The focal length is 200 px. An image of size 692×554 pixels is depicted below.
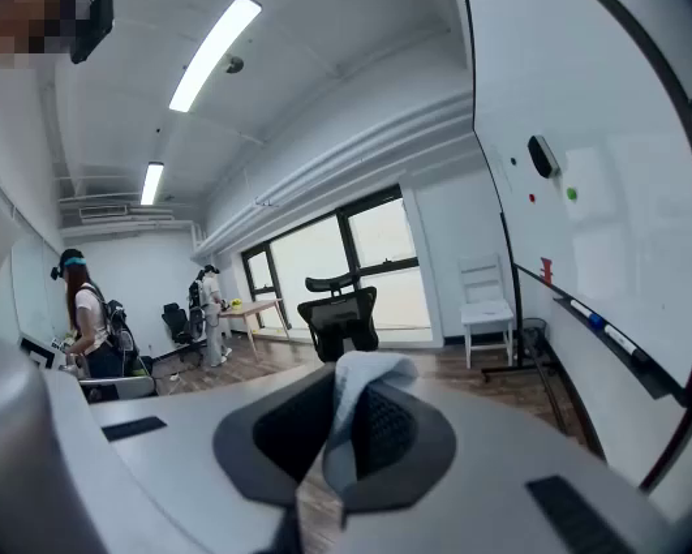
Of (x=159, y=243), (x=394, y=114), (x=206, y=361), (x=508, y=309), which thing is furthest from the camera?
(x=159, y=243)

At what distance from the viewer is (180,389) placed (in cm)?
188.8

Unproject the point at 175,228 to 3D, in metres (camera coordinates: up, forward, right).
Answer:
(1.039, 3.456, -3.788)

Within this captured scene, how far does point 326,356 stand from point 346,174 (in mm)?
1877

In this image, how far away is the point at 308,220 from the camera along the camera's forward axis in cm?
279.0

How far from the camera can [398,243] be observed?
220.7 centimetres

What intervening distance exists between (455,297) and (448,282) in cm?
16.2

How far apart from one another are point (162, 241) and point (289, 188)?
11.440ft

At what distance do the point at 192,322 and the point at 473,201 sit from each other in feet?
12.951

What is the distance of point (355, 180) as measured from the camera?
79.20 inches

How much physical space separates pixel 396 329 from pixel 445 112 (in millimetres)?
2306

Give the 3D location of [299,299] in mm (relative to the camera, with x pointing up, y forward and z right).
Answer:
(-380, 3269, -793)

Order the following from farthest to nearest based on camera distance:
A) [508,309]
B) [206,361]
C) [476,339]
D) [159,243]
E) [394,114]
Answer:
[159,243] > [206,361] > [476,339] > [394,114] > [508,309]

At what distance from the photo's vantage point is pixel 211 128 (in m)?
1.960

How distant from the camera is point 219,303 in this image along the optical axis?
2.680 metres

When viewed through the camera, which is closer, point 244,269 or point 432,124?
point 432,124

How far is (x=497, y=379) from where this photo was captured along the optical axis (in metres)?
1.144

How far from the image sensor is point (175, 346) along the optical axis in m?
3.230

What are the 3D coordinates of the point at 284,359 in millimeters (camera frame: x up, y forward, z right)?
(-1101, 2461, -811)

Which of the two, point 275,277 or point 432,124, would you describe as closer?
point 432,124

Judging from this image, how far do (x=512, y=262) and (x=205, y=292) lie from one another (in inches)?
136.86

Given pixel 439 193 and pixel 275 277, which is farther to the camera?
pixel 275 277

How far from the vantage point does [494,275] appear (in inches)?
58.65
